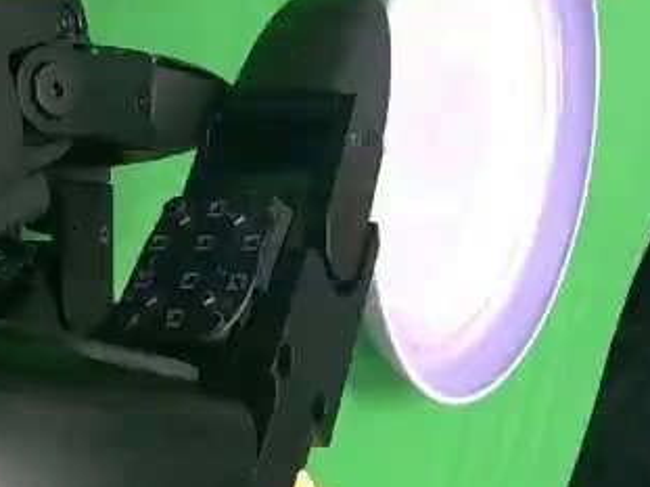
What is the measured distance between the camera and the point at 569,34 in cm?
41.0

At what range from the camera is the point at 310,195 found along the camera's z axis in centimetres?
10.8

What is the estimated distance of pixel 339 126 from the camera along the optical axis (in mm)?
112

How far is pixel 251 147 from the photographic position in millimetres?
114

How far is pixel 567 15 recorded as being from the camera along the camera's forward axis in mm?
403

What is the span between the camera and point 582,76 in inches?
16.55

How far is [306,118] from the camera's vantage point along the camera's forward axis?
4.48 inches

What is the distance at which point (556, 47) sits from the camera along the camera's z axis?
411 millimetres
